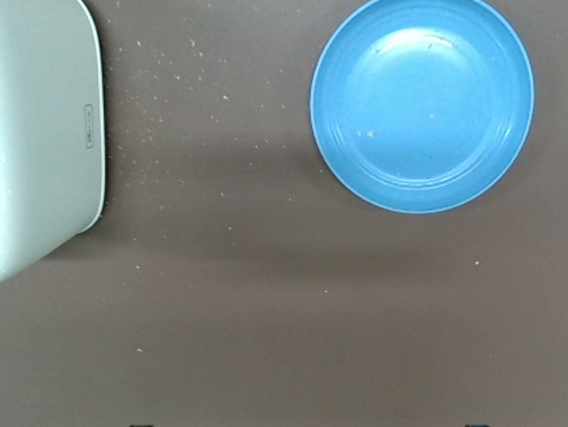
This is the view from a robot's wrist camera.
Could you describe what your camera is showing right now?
A blue plate sits at the top right of a brown surface dotted with crumbs, and a pale, rounded object is partly in view at the left.

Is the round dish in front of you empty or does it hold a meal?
The dish is empty apart from perhaps a few tiny specks.

how far away is the spot at pixel (271, 58) from the camera in this shot
Answer in a sentence.
The spot at pixel (271, 58) sits about 48.4 centimetres away.

What's the depth to the spot at pixel (462, 12)? Tell me briefly.
Roughly 43.7 centimetres.

Camera-to-blue plate at (424, 99) range? Answer in a sentence.
It's 47.3 centimetres away.

Can you tell how far the point at (4, 127) is from the camera? Answer in a sentence.
The camera is 36.8 centimetres from the point at (4, 127).

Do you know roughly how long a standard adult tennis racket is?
A standard adult tennis racket is about 69 centimetres, or 27 inches, long.

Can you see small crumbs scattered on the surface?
Yes, there are small pale crumbs scattered on the surface.

